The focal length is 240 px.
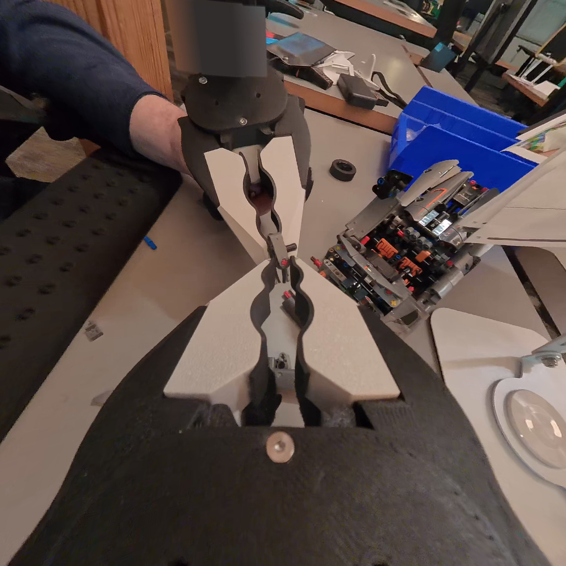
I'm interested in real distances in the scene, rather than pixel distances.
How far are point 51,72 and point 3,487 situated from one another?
0.349 meters

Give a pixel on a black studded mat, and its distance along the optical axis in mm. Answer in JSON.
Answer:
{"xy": [61, 245], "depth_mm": 202}

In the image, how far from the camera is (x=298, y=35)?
1.929ft

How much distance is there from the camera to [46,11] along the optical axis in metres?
0.231

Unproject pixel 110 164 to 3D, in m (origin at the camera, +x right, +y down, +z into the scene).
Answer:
(-0.196, -0.135, 0.269)

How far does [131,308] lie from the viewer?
20.6 cm

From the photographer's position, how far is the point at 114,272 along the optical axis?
21.6 centimetres

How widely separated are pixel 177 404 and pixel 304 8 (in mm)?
1694

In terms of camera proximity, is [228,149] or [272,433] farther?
[228,149]

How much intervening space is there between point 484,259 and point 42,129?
2072 millimetres

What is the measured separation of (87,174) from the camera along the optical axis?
25.3 centimetres

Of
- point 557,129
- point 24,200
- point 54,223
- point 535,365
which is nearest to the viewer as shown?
point 54,223

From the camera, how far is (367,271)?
174mm

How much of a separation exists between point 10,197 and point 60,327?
11.82 inches

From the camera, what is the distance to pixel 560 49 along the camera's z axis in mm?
1846

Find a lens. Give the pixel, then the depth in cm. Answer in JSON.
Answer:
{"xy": [535, 420], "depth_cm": 21.9}

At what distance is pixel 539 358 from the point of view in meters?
0.251

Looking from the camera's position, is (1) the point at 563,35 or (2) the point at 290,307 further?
(1) the point at 563,35

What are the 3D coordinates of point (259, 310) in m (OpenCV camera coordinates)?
(-0.010, 0.012, 0.098)
